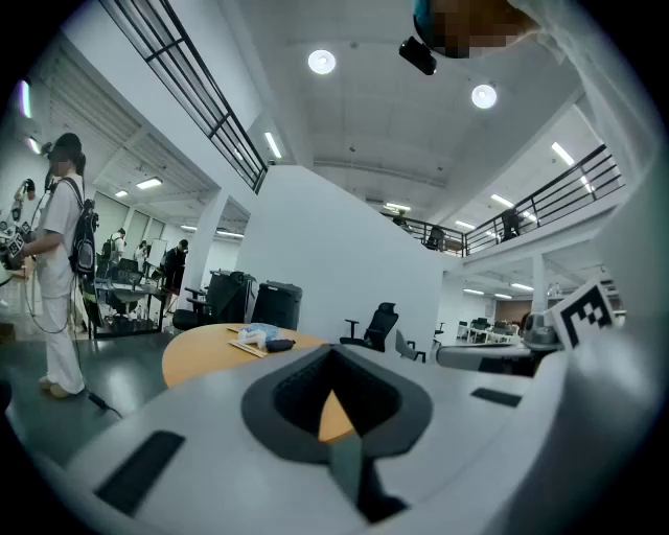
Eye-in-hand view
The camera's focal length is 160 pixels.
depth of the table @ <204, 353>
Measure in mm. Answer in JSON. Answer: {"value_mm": 493}
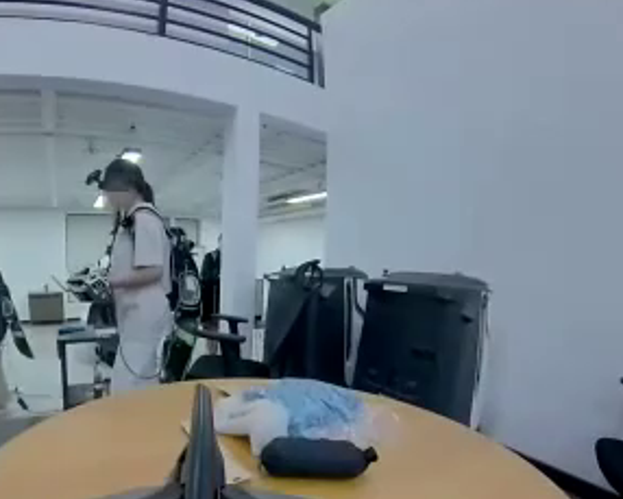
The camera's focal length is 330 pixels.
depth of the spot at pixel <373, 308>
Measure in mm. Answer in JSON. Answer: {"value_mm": 1782}
